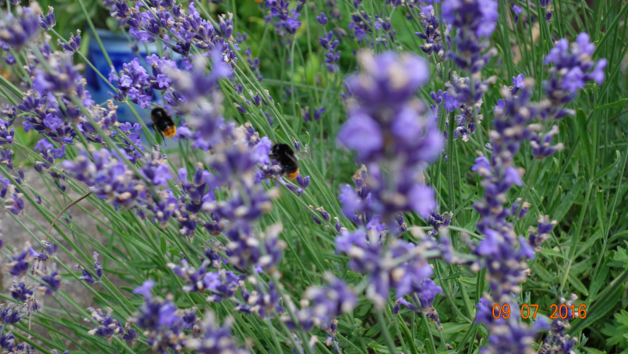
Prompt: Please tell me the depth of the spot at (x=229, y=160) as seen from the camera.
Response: That's 193mm.

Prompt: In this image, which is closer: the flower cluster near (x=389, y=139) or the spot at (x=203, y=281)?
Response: The flower cluster near (x=389, y=139) is nearer the lens.

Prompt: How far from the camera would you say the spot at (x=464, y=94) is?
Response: 245mm.

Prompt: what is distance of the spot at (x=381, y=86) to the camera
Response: Its depth is about 167mm.

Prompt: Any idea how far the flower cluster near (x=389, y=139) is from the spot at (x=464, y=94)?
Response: ~85mm

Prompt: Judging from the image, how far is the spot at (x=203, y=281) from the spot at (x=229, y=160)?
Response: Just about 67mm.

